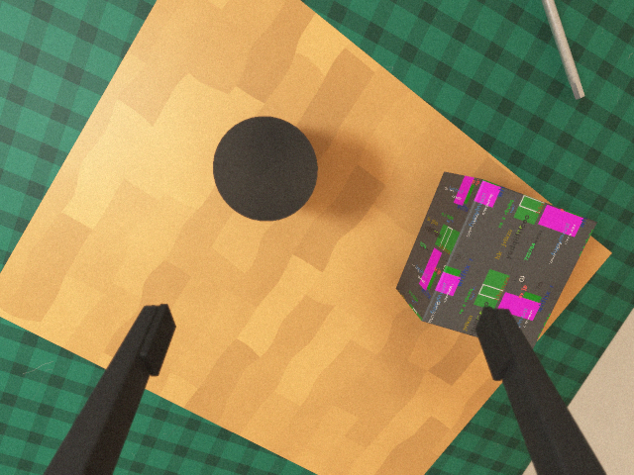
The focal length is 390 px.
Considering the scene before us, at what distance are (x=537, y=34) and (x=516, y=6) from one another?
21 mm

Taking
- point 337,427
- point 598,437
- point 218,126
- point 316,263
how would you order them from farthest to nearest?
point 598,437 > point 337,427 > point 316,263 > point 218,126

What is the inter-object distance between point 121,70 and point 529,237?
23.7cm

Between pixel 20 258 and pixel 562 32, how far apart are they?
340mm

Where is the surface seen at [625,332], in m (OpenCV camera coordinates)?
(1.041, 0.322, 1.330)

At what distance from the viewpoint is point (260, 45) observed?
0.219 m

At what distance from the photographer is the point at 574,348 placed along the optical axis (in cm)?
28.9

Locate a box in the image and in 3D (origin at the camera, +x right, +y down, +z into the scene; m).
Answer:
[490, 256], at (0.092, 0.010, 0.209)

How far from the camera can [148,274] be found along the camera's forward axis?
24.4cm

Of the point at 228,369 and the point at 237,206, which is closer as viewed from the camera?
the point at 237,206

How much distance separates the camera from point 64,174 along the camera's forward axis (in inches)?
8.87

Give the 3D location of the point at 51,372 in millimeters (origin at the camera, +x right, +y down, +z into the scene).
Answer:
(-171, 87, 254)

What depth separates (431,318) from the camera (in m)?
0.215

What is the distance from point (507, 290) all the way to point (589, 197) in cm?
10.5

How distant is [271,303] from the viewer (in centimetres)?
25.7

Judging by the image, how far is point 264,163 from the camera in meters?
0.174

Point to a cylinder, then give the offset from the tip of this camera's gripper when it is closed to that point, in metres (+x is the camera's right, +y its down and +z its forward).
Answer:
(264, 168), offset (-0.025, -0.055, 0.052)

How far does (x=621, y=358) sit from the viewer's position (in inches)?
53.32

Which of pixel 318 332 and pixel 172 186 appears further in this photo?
pixel 318 332
